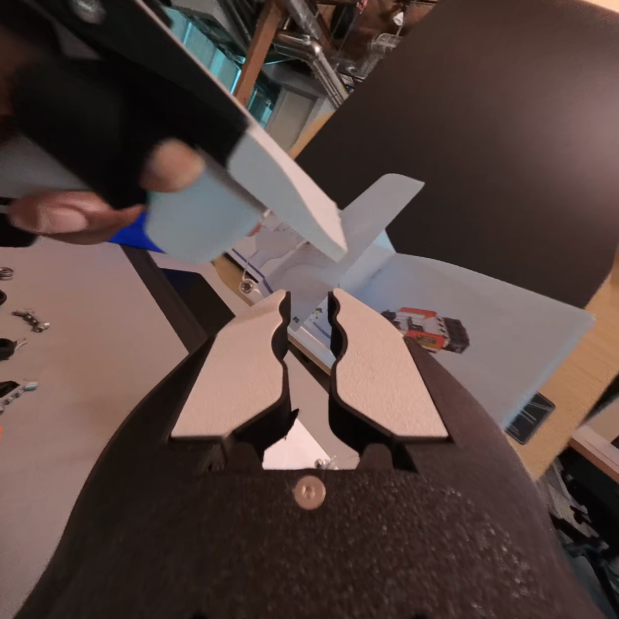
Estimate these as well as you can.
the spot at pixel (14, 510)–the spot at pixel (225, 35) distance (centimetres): 705.0
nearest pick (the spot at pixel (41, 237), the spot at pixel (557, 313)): spot at pixel (557, 313)
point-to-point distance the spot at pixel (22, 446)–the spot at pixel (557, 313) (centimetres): 38.9
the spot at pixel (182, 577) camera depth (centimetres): 4.0
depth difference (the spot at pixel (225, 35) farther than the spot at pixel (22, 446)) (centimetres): 457.2
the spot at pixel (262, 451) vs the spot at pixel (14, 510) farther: spot at pixel (14, 510)
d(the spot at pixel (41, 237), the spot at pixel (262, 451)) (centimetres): 53.6
